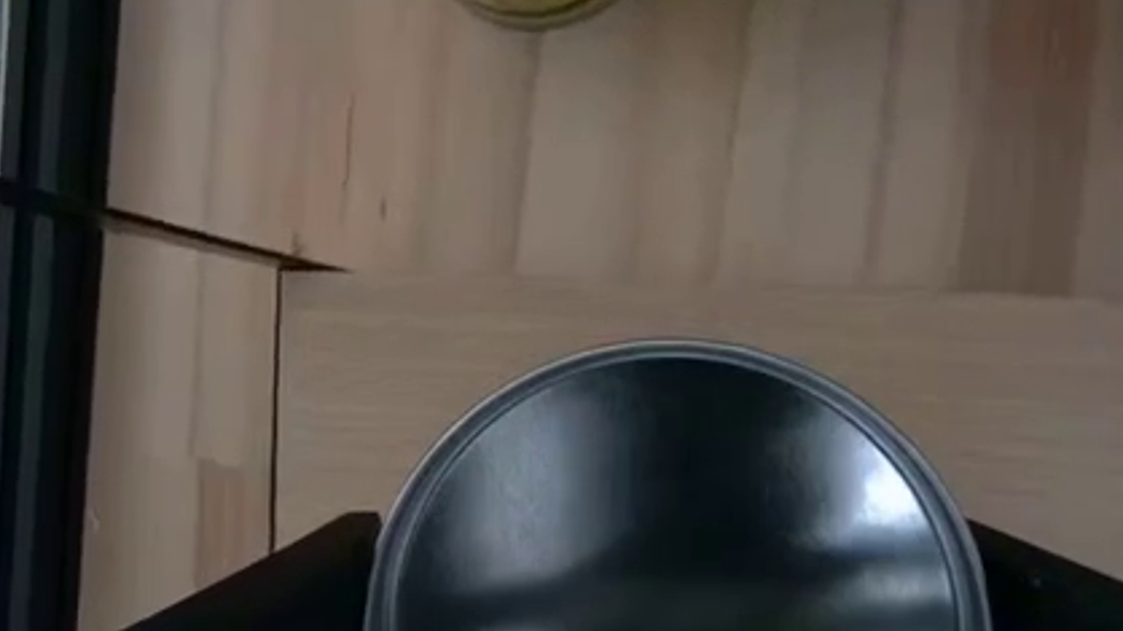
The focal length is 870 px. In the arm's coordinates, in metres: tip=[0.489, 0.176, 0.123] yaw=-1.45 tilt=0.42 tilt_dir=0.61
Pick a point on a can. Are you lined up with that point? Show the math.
Can: pixel (672, 605)
Spot straight below the gripper: (680, 566)
Offset right in the image ≈ 0.002 m
Offset up in the image ≈ -0.001 m
Image right, in the arm's axes = (cos(yaw), sin(yaw)) = (cos(-1.45), sin(-1.45)) = (0.121, -0.993)
Image up, in the arm's axes = (-sin(yaw), cos(yaw)) = (0.993, 0.121)
Move = offset right × image right + offset up × image up = 0.002 × (0.121, -0.993) + (-0.001) × (0.993, 0.121) = (-0.001, -0.002) m
Goal = tip + move = (0.489, 0.176) + (-0.001, -0.002) = (0.488, 0.174) m
Length of the move = √((-0.001)² + (-0.002)²) = 0.002 m
Lined up (within 0.02 m)? 0.002 < 0.02, so yes
